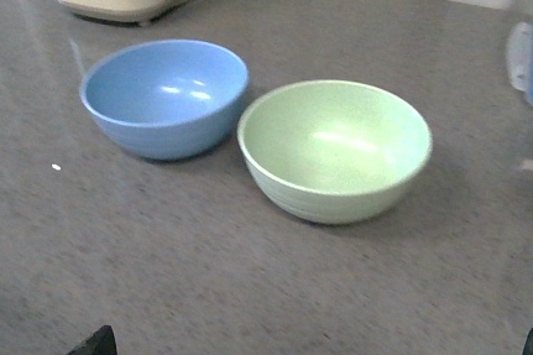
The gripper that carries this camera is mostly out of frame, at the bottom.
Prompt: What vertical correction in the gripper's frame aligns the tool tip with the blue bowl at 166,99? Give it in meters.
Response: 0.053 down

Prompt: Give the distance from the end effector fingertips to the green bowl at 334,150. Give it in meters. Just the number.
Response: 0.315

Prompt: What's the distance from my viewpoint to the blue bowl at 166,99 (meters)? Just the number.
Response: 0.451

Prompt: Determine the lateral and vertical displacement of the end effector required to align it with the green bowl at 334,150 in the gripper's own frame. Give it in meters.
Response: 0.043 right / 0.075 down

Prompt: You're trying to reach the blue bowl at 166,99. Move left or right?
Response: left

